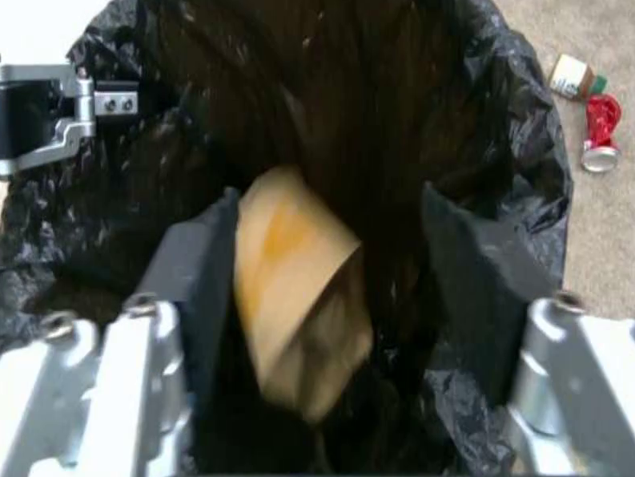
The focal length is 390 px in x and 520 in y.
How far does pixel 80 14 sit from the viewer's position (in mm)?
660

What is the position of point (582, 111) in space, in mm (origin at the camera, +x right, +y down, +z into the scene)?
(502, -182, 747)

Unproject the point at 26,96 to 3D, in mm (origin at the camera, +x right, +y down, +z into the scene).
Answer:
(-154, -56, 198)

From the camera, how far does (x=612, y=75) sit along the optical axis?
2.650 feet

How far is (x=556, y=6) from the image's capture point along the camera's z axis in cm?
92.0

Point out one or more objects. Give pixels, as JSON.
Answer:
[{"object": "brown paper bag", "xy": [294, 293]}]

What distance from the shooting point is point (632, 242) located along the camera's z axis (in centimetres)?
63.1

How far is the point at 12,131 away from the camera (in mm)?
193

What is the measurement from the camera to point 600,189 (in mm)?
678

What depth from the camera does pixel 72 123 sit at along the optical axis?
221 millimetres

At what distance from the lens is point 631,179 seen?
0.688m
